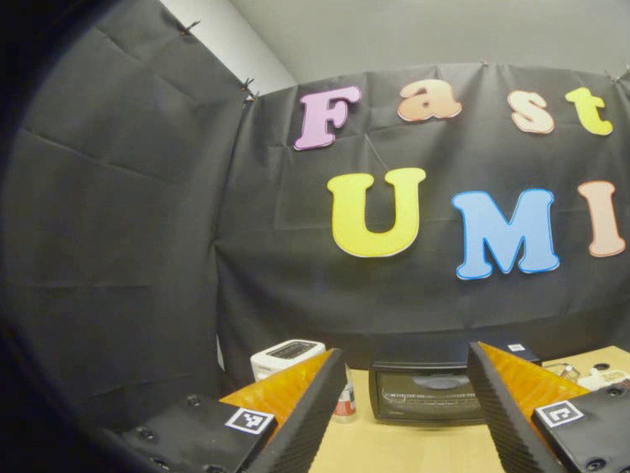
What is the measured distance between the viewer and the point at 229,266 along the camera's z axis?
1.09 metres

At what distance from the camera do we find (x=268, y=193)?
1.10 m

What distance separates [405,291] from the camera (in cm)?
82.0

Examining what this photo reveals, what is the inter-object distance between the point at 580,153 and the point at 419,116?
2.272 feet

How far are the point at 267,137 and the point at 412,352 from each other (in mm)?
1135

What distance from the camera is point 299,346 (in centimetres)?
72.9

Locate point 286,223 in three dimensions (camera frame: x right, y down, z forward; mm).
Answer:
(-110, -54, 1035)

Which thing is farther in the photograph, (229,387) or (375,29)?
(375,29)

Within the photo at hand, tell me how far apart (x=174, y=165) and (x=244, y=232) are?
1.385 ft

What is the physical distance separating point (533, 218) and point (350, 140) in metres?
0.76

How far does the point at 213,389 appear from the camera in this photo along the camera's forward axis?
86.0 centimetres

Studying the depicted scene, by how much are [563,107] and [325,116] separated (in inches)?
42.39

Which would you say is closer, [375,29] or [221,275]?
[221,275]

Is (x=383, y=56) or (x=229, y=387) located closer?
(x=229, y=387)

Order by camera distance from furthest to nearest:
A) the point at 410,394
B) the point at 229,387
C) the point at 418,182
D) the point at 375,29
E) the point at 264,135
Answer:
the point at 375,29
the point at 264,135
the point at 229,387
the point at 418,182
the point at 410,394

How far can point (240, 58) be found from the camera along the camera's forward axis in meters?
1.65

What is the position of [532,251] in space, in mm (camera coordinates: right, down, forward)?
(685, 62, 655)

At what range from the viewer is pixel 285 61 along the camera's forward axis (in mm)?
2161

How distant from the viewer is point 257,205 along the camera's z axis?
3.597 feet

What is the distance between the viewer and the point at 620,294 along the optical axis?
0.46 metres

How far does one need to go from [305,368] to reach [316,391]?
0.03 m

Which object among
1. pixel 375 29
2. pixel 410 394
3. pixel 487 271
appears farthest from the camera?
pixel 375 29

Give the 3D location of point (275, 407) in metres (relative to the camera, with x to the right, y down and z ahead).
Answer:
(-0.023, 0.078, 0.090)
